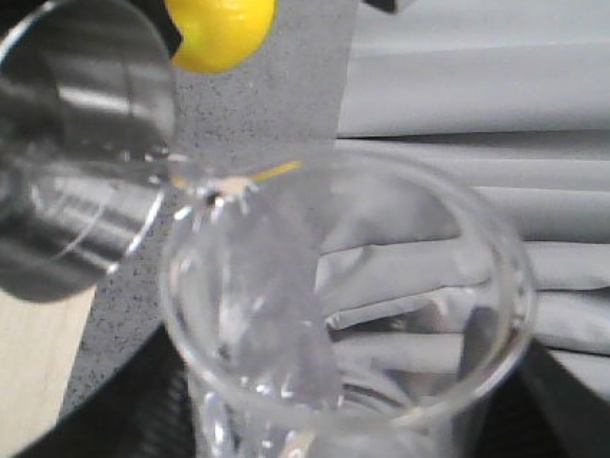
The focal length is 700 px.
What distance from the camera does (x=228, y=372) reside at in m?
0.121

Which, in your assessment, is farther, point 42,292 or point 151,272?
point 151,272

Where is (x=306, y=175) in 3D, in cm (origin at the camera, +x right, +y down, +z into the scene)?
(0.0, -0.8, 11.2)

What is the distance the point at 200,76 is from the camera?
0.428 metres

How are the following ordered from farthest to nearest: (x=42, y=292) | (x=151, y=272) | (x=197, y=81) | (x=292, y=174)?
1. (x=197, y=81)
2. (x=151, y=272)
3. (x=42, y=292)
4. (x=292, y=174)

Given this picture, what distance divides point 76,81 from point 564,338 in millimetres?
489

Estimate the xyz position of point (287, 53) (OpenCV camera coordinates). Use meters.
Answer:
(-0.014, -0.140, 0.554)

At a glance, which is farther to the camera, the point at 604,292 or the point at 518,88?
the point at 518,88

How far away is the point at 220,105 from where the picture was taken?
1.497 ft

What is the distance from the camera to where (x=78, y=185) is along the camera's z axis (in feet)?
0.456

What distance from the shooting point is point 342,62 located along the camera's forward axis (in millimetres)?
683

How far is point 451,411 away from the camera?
86mm

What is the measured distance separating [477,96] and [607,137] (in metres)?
0.123

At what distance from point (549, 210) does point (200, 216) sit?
528mm

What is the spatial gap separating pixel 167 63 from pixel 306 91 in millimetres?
465

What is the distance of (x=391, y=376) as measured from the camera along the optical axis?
13.5cm

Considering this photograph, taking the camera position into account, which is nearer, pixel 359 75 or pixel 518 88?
pixel 518 88

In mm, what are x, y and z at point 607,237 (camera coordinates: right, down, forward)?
(251, 7, 576)

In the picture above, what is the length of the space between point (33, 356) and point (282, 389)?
0.196 meters

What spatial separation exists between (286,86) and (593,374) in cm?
32.3

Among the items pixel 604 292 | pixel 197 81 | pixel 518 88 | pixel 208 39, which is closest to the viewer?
pixel 208 39

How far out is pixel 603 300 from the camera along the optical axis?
55.1 centimetres

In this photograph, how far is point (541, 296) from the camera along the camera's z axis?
561 millimetres
